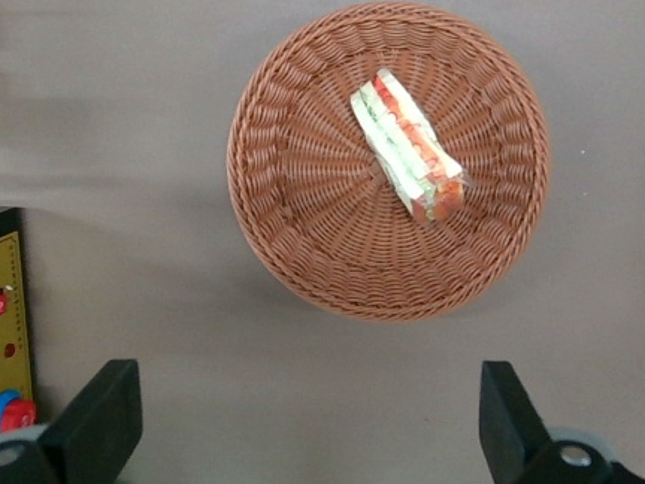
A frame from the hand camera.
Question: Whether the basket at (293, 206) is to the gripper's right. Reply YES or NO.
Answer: NO

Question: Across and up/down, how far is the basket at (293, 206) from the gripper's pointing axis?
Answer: left 5 centimeters / down 4 centimeters

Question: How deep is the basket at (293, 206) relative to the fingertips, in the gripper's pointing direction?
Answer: 41 centimeters

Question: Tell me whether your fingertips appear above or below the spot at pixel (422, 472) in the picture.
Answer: above

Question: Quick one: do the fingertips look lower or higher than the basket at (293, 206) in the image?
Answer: lower

